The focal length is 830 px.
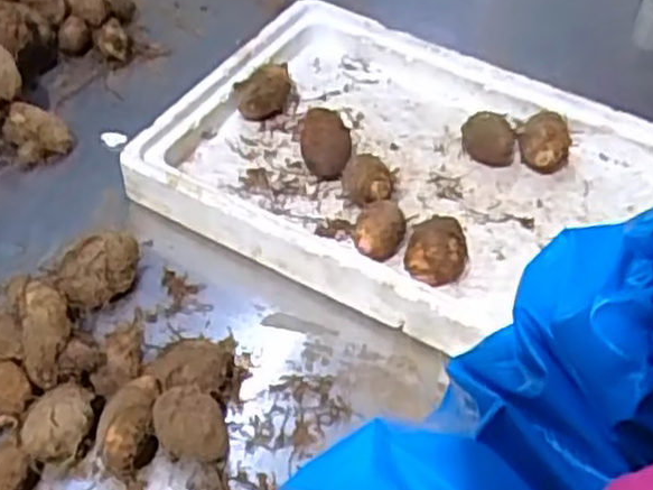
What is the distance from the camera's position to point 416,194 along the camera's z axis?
0.688m

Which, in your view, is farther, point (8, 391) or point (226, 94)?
point (226, 94)

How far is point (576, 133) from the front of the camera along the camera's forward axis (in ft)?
2.428

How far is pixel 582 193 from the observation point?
70.9 cm

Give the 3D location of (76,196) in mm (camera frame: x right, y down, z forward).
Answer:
(-208, -40, 682)

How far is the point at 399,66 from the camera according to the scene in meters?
0.785

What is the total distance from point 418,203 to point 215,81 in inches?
8.10

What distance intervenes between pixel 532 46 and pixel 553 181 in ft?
1.053

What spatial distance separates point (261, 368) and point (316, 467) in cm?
20.9

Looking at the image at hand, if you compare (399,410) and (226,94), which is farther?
(226,94)

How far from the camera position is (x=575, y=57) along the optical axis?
0.961 m

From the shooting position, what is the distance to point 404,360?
1.969 feet

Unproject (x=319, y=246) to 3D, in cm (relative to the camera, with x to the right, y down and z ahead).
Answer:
(-0.5, 0.1, 60.9)

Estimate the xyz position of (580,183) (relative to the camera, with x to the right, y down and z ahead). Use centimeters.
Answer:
(21.9, -5.3, 71.8)

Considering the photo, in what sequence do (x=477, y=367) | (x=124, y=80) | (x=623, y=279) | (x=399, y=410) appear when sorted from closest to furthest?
1. (x=623, y=279)
2. (x=477, y=367)
3. (x=399, y=410)
4. (x=124, y=80)

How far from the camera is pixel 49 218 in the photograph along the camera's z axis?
26.09 inches

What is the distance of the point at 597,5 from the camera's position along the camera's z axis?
0.991m

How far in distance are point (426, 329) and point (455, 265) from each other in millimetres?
53

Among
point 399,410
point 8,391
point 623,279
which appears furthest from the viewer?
point 399,410

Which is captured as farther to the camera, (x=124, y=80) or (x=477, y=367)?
(x=124, y=80)

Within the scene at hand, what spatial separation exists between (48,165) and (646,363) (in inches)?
20.94

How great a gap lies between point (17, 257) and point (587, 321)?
0.454 meters

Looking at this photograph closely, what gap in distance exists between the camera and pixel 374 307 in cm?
60.6
